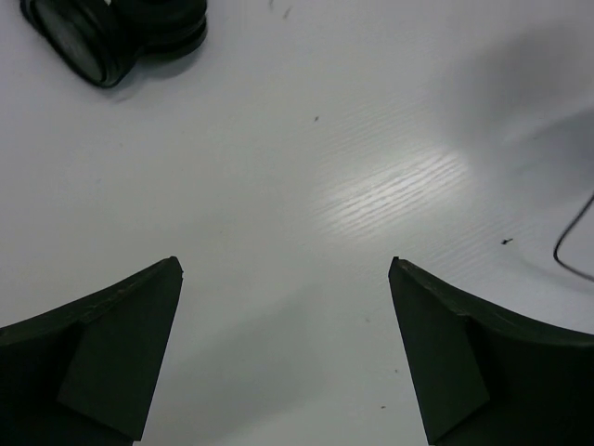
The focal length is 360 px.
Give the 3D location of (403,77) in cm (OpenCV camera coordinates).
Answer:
(8.6, -12.2, 30.2)

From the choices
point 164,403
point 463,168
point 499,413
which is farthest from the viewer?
point 463,168

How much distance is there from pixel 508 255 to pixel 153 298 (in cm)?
27.4

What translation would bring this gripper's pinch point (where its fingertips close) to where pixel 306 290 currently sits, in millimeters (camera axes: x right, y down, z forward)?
(12, 34, 135)

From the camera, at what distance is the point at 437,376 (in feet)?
0.33

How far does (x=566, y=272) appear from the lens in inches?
11.45

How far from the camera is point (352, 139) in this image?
29.6cm

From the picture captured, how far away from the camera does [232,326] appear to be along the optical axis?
0.918 ft

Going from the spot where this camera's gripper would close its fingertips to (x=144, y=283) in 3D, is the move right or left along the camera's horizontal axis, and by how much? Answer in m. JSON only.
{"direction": "left", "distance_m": 0.044}

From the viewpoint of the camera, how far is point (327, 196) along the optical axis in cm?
29.1

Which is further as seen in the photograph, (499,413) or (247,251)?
(247,251)

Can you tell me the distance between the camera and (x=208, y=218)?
286mm

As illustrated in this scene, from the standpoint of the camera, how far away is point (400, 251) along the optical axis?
0.29 meters

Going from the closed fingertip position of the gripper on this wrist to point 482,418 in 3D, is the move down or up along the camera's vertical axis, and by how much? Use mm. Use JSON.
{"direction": "down", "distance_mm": 23}

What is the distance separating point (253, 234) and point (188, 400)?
13.5 centimetres

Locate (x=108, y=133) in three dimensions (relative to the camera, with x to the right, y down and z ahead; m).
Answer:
(-0.155, -0.072, 0.290)

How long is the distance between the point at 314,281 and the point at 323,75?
0.17m

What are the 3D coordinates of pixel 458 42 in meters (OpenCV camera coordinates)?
(0.134, -0.154, 0.306)

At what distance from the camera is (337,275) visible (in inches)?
11.25

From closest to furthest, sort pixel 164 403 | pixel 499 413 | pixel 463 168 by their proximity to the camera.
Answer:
pixel 499 413
pixel 164 403
pixel 463 168

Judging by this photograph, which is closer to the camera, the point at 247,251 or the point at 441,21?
the point at 247,251

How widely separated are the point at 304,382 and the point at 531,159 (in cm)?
25.7

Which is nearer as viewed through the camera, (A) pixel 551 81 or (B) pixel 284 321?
(B) pixel 284 321

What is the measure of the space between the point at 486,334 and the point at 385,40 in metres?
0.29

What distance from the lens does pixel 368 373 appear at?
28.0 centimetres

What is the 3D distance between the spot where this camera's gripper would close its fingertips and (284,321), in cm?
14.4

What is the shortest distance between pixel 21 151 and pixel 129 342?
0.27 m
